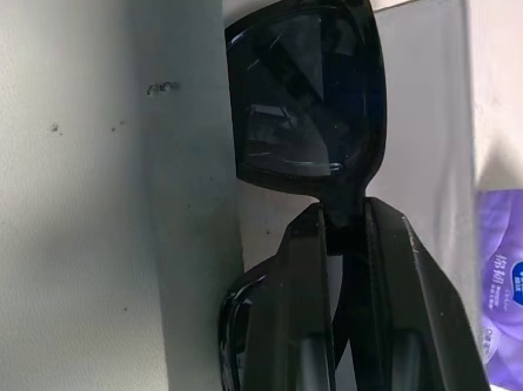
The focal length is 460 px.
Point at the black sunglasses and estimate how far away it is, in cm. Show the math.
Pixel: (302, 107)
Edges: (232, 112), (385, 99)
Span in the image = sqrt((385 - 232)^2 + (112 - 99)^2) = 154 px
Real span ≈ 4.4 cm
Distance from the camera = focal length * real span / span in the image = 460 * 4.4 / 154 = 13.1 cm
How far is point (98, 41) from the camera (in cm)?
13.6
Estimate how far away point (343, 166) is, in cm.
12.5
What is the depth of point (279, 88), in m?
0.132
